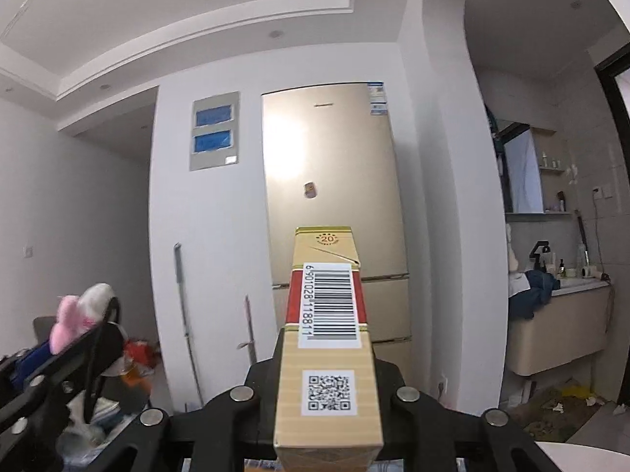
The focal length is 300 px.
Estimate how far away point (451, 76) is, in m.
1.139
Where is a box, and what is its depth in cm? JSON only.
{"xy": [327, 416], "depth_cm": 5.9}
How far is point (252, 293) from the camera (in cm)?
166.8
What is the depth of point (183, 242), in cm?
169.8
